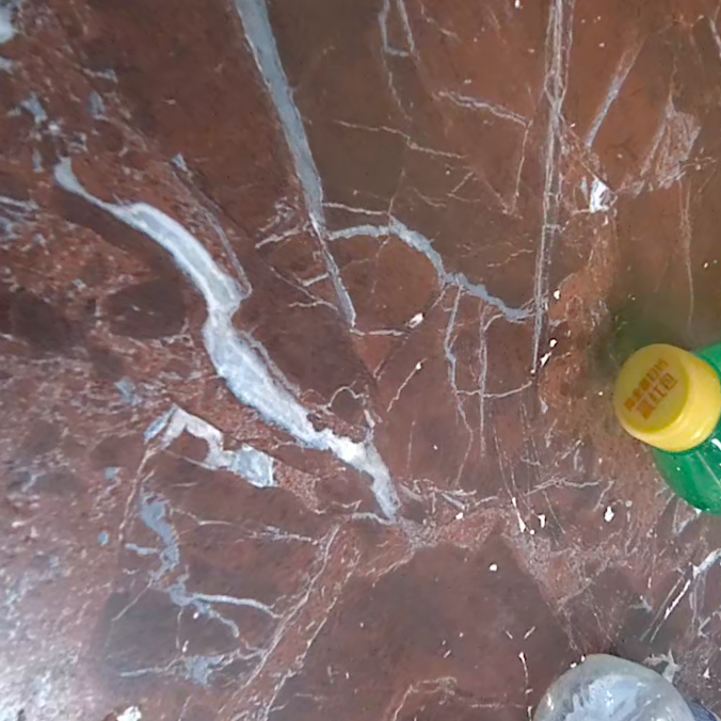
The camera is 15.2 centimeters above the table.
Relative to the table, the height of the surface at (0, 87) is 0.0 centimeters.
